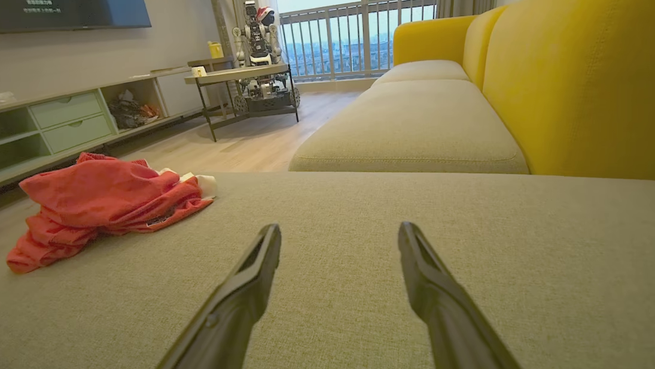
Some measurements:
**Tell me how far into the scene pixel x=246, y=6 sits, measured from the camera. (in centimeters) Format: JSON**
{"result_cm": 278.3}

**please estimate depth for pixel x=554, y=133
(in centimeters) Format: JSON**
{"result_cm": 54.8}

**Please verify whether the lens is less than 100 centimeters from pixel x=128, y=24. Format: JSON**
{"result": false}

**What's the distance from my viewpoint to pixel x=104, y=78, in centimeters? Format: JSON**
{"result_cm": 238.4}

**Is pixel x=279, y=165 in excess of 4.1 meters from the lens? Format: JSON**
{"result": false}

